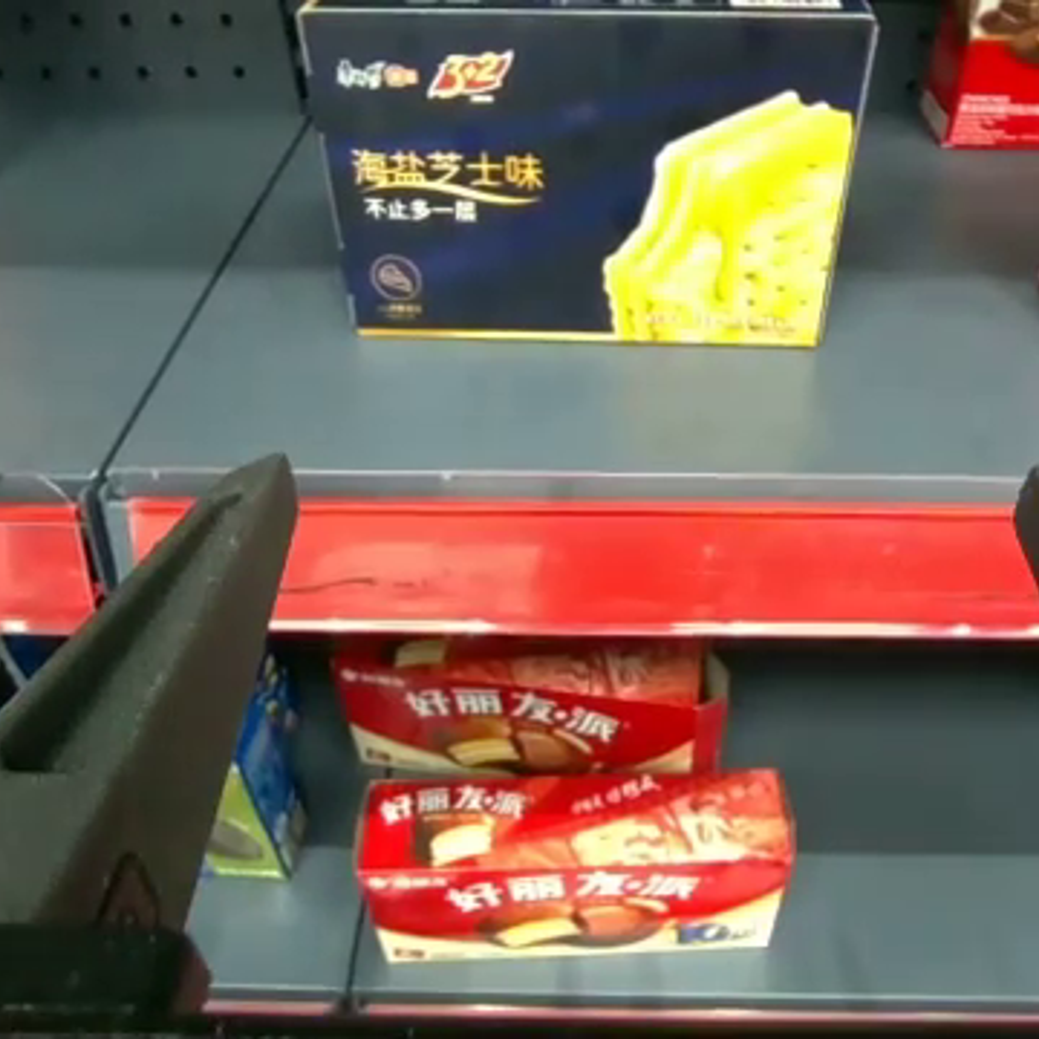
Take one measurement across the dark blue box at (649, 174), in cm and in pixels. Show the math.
True span ≈ 16.2 cm
Opposite edges: (327, 174), (849, 174)
Span in the image = 849 − 327 = 522 px
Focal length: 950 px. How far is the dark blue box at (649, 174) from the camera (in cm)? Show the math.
Distance = focal length × true span ÷ span in the image = 950 × 16.2 ÷ 522 = 29.5 cm
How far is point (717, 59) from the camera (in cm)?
27.1
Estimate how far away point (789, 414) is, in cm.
30.6
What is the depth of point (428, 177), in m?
0.296
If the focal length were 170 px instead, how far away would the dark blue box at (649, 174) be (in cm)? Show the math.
Distance = focal length × true span ÷ span in the image = 170 × 16.2 ÷ 522 = 5.3 cm
